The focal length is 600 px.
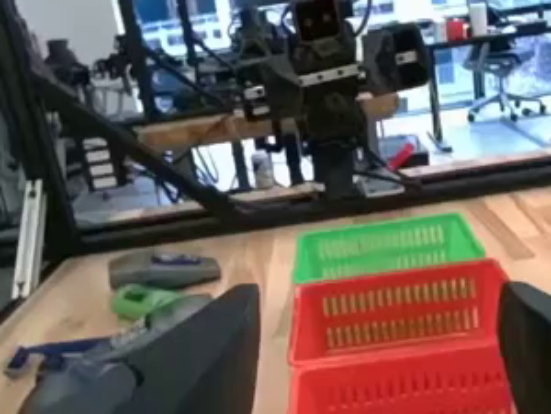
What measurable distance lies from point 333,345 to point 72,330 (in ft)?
0.902

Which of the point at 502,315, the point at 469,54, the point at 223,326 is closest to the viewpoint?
the point at 223,326

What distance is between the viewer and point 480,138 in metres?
4.175

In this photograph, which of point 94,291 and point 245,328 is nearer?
point 245,328

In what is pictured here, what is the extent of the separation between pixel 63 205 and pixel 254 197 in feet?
0.810

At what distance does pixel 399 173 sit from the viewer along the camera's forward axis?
2.577 feet

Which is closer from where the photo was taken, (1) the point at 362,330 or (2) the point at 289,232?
(1) the point at 362,330

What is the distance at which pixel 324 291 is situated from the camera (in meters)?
0.451

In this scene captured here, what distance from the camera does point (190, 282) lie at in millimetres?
644

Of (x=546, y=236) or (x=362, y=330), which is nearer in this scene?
(x=362, y=330)

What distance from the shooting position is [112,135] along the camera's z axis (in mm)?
763

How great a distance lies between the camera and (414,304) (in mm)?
447

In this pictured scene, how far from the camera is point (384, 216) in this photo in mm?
742

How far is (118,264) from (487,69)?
423.2 cm

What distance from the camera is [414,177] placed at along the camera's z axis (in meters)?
0.790

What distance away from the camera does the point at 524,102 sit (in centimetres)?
442.6

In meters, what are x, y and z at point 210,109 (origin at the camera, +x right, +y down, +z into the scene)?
(-0.205, -0.315, 1.978)

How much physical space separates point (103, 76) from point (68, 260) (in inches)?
75.14

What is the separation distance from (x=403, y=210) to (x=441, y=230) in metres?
0.209

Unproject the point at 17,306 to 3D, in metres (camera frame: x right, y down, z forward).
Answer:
(-0.278, 0.108, 0.679)

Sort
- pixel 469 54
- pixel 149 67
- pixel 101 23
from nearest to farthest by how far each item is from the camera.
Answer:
pixel 149 67 < pixel 101 23 < pixel 469 54

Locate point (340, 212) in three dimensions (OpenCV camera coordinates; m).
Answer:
(0.085, 0.007, 0.767)

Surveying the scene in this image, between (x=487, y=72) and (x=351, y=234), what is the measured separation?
4.280 m
